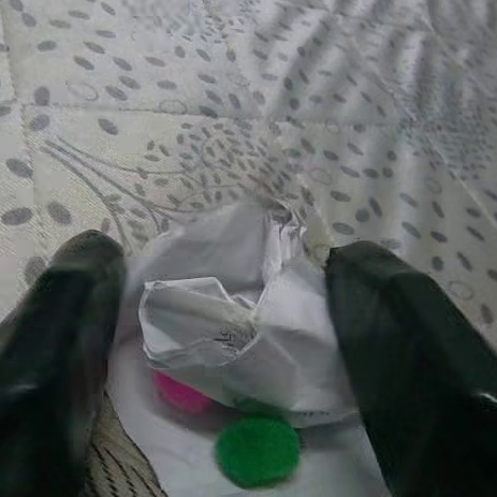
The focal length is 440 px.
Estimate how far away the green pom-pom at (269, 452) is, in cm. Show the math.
True size: about 1.8 cm
Opposite edges: (215, 452), (300, 452)
Size in pixels = 300 - 215 = 85 px
Distance = focal length * true size / size in pixels = 440 * 1.8 / 85 = 9.3 cm
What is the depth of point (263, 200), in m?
0.155
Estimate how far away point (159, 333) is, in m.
0.092
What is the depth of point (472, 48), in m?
0.328
